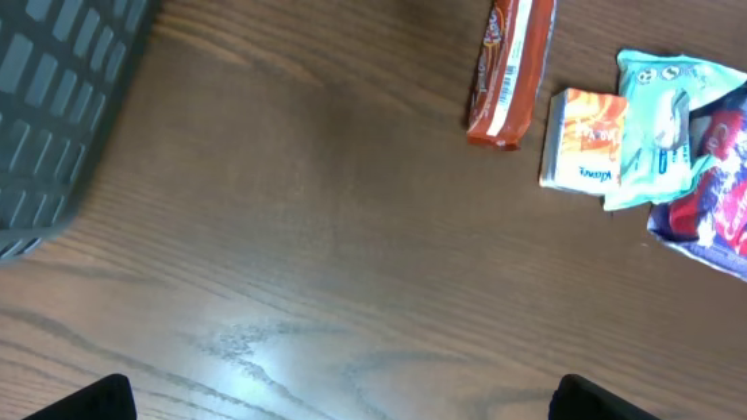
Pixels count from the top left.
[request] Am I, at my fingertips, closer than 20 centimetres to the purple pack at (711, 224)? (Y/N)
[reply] N
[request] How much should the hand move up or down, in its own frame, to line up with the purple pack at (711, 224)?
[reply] 5.4 centimetres down
